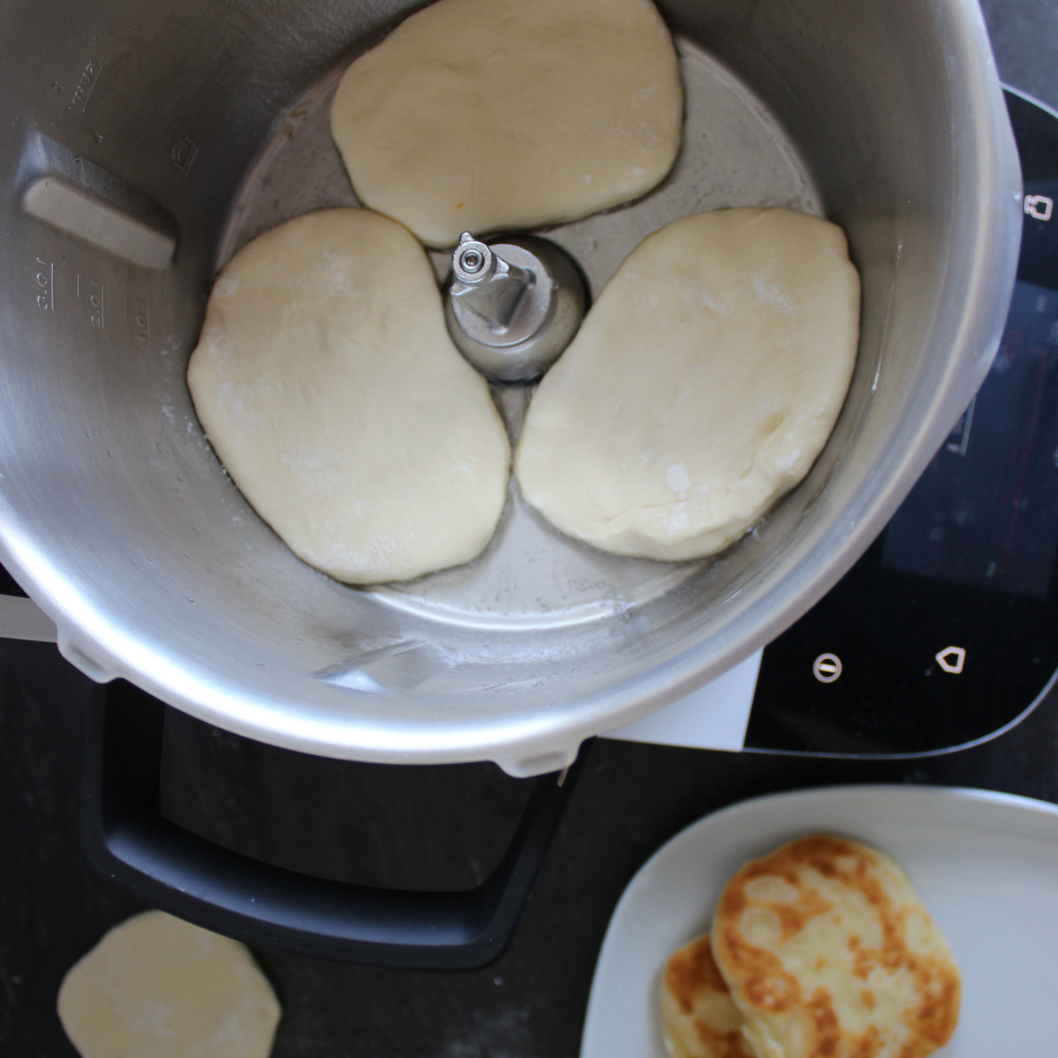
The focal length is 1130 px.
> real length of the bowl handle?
12.2 cm
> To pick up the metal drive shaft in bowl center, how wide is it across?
4.3 cm
